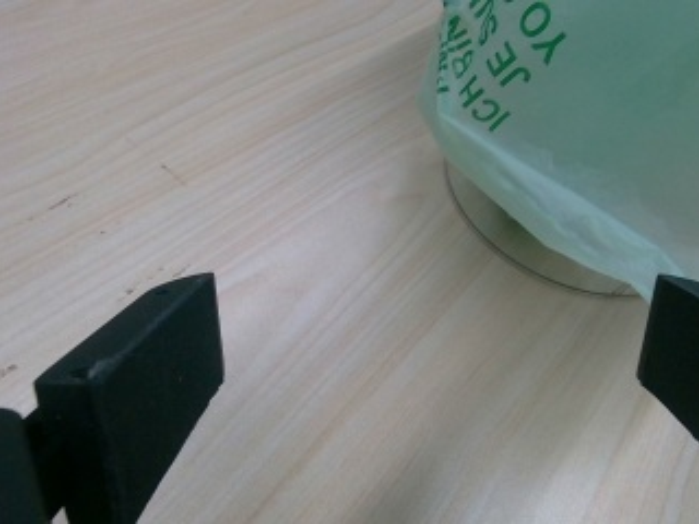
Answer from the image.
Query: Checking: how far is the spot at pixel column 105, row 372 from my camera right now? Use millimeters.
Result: 63 millimeters
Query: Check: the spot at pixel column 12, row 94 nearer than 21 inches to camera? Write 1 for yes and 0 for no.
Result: 1
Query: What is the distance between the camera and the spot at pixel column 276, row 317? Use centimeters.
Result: 19.3 centimeters
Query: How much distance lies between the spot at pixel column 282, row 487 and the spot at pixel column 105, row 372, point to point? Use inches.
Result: 4.4 inches
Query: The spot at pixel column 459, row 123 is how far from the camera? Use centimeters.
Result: 15.6 centimeters
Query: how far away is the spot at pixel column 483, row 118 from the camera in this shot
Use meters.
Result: 0.152 meters
